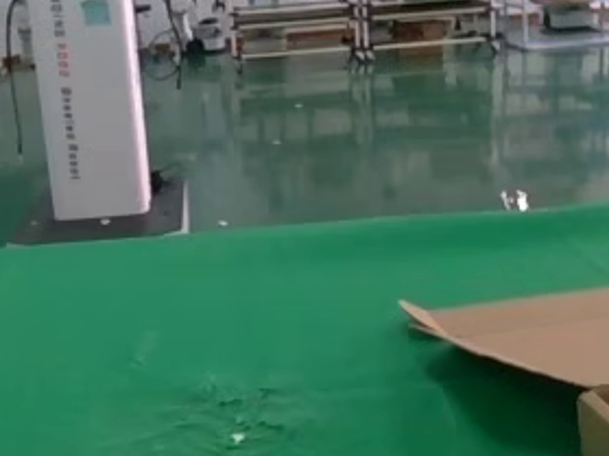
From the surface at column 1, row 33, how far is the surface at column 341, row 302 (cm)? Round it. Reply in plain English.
It's about 634 cm.
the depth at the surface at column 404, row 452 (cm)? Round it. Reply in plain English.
Roughly 55 cm from the viewpoint.
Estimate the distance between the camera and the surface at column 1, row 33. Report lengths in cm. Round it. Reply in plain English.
About 641 cm.
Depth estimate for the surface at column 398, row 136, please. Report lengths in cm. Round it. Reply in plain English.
About 416 cm.
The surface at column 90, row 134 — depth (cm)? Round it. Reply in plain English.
Its depth is about 282 cm.
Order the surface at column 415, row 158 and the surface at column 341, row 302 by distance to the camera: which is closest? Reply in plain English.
The surface at column 341, row 302 is closest.
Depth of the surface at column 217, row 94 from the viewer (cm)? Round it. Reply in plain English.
Approximately 514 cm.
